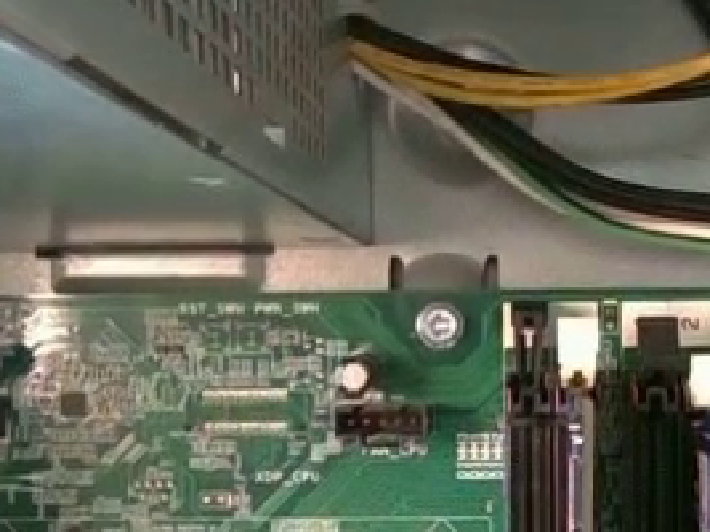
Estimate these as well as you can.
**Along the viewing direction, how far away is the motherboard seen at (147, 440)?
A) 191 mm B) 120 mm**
A)

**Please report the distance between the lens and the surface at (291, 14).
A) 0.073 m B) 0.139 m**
B)

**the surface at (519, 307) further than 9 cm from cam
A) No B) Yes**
B)

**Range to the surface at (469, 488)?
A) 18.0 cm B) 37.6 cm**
A)

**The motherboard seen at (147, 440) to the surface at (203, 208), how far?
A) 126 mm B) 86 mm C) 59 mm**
C)

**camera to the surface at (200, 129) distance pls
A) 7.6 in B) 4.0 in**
B)

